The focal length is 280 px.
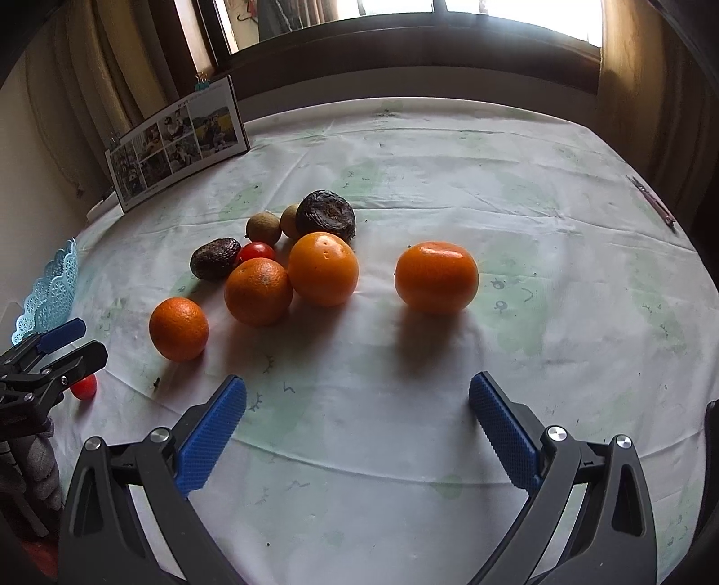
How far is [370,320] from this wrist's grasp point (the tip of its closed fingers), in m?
0.029

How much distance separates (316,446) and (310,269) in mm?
83

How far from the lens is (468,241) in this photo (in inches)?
6.62

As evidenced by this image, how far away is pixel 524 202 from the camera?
0.186 m

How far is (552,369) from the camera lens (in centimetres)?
10.7

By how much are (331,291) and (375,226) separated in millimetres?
78

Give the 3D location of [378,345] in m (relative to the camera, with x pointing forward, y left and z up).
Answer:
(0.135, -0.010, -0.024)

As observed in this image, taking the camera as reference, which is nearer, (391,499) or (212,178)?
(391,499)

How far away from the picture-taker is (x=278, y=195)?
0.815ft

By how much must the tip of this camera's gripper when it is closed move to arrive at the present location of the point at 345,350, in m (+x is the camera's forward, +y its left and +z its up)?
(0.007, 0.007, 0.010)

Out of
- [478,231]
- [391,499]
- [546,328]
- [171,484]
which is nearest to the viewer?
[171,484]

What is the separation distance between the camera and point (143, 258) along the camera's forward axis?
0.240 metres

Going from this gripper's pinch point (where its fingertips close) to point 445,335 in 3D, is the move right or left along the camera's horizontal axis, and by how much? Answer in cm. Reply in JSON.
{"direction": "right", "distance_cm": 4.3}

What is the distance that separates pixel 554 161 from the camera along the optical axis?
0.739ft

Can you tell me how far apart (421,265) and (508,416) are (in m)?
0.076

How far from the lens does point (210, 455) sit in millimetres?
74

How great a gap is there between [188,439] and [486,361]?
0.126m

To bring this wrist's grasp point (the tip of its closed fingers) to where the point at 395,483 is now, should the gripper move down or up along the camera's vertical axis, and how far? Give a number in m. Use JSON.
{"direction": "down", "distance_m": 0.040}

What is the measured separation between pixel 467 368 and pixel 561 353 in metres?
0.053

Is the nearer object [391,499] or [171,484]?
[171,484]

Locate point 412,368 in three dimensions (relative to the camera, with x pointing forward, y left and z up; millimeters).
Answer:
(125, -26, -33)

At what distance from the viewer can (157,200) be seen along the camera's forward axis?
350 millimetres

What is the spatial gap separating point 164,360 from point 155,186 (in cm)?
40.0

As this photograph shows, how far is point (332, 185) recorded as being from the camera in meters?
0.241

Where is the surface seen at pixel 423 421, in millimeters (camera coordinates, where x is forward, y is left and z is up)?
(108, -28, -54)

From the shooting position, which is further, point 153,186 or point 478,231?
point 153,186

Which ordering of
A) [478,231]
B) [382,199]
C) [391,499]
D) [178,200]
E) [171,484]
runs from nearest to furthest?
[171,484] → [391,499] → [478,231] → [382,199] → [178,200]
